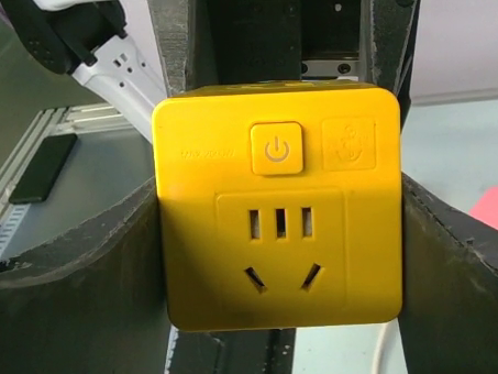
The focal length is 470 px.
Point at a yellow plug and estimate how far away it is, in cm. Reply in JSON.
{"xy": [279, 151], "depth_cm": 10.9}
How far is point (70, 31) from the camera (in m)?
0.469
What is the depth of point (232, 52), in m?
0.211
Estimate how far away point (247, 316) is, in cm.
11.3
